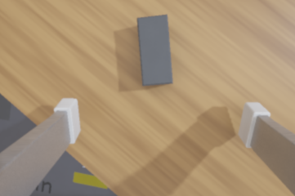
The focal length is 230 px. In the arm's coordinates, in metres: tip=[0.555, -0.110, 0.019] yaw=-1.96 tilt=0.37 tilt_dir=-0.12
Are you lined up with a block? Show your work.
Block: pixel (154, 50)
Going straight down, the gripper lands at: (161, 113)
Gap right in the picture ≈ -0.004 m
Gap up in the picture ≈ 0.045 m
Picture right, in the arm's axes = (cos(yaw), sin(yaw)) = (cos(-1.96), sin(-1.96)) = (-0.379, -0.925)
Picture up, in the arm's axes = (-sin(yaw), cos(yaw)) = (0.925, -0.379)
Move = gap right × picture right + gap up × picture up = -0.004 × (-0.379, -0.925) + 0.045 × (0.925, -0.379) = (0.043, -0.013) m
Target = tip + move = (0.555, -0.110) + (0.043, -0.013) = (0.598, -0.123) m
Distance to move = √(0.043² + (-0.013)²) = 0.045 m
Lined up (within 0.02 m)? 0.045 ≥ 0.02, so no
